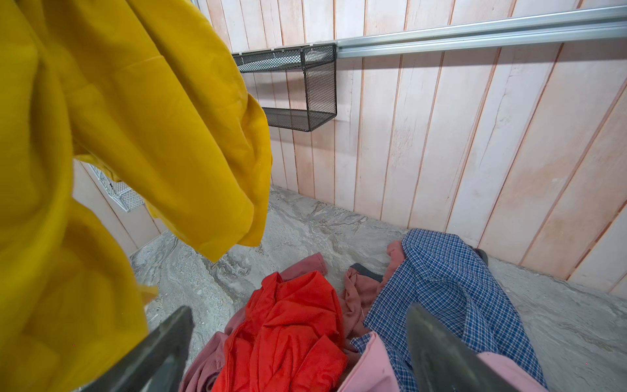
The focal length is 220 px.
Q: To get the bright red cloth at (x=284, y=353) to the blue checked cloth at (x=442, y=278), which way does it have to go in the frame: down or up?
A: Up
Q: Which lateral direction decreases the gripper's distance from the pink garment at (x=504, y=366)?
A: Right
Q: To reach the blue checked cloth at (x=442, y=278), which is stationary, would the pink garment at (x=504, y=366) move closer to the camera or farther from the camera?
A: Farther
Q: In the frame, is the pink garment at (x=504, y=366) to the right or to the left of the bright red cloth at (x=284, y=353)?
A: Right
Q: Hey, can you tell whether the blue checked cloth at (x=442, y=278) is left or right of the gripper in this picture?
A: Right
